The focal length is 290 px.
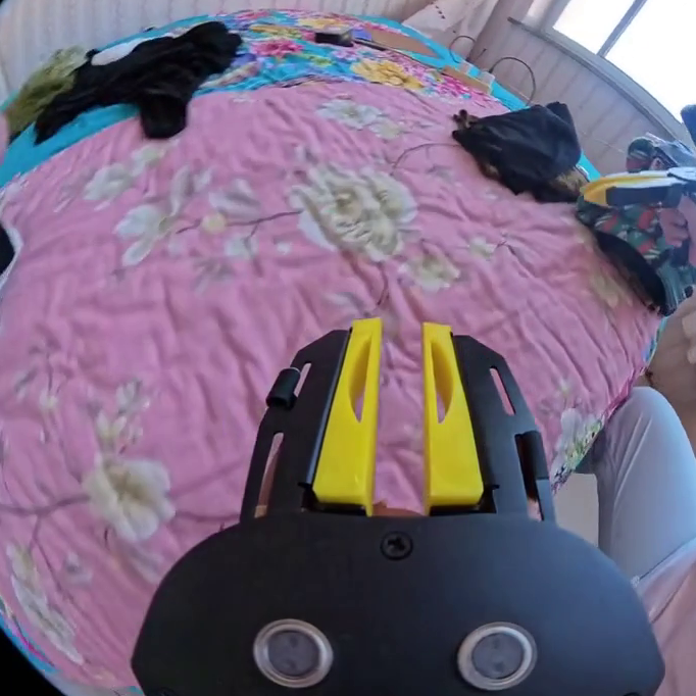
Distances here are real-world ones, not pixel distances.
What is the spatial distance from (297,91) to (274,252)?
39.8 centimetres

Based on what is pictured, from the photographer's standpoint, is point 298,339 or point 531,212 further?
point 531,212

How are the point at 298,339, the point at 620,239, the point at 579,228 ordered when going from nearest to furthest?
1. the point at 298,339
2. the point at 620,239
3. the point at 579,228

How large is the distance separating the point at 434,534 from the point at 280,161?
405 millimetres

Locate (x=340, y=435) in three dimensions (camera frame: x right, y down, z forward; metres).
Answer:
(-0.003, 0.024, 0.078)

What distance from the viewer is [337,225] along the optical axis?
1.026ft

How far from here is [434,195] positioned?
35.1 cm

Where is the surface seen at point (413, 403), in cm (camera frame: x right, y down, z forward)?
(5.8, 5.1, 25.3)

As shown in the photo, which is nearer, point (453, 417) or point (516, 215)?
point (453, 417)

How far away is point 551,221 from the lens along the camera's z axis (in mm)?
383

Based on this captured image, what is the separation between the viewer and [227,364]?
24.0cm

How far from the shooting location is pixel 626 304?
0.349 m

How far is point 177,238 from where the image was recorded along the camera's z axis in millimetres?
270

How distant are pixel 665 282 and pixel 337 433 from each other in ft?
1.940

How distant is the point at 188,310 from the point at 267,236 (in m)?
0.114

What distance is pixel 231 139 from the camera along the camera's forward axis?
32.5 centimetres

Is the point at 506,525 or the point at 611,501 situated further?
the point at 611,501

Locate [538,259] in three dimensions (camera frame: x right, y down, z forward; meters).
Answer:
(0.272, -0.126, 0.339)

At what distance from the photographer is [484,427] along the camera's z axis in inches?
2.86

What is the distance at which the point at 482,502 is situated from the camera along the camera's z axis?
0.197 ft

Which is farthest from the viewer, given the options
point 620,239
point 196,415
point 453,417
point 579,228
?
point 579,228

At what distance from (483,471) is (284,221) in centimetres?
31.4

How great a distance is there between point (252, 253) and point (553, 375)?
363 mm
